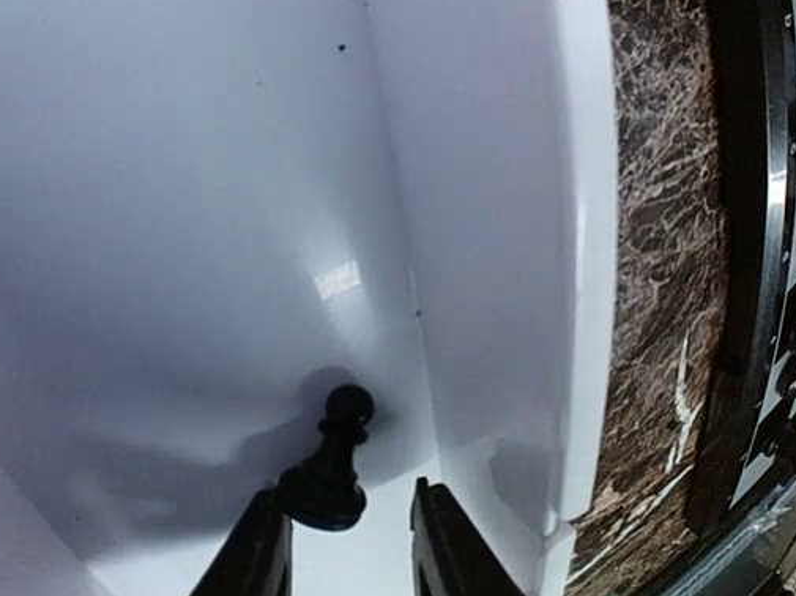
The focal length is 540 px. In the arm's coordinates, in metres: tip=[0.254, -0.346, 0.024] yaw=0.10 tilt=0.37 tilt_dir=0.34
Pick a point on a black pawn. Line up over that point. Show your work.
Black pawn: at (319, 492)
Where the gripper would land: (341, 488)
Offset right in the image: about -0.007 m
Offset up in the image: about 0.012 m
Image right, in the arm's axes = (cos(yaw), sin(yaw)) = (cos(0.10), sin(0.10)) = (0.995, 0.100)
Image up, in the arm's axes = (-sin(yaw), cos(yaw)) = (-0.100, 0.995)
Move = offset right * image right + offset up * image up = -0.007 * (0.995, 0.100) + 0.012 * (-0.100, 0.995) = (-0.008, 0.011) m
Target = tip + move = (0.254, -0.346) + (-0.008, 0.011) = (0.246, -0.335) m
Distance to move = sqrt((-0.008)^2 + 0.011^2) = 0.014 m
Lined up to begin with (within 0.02 m)? 0.014 < 0.02, so yes
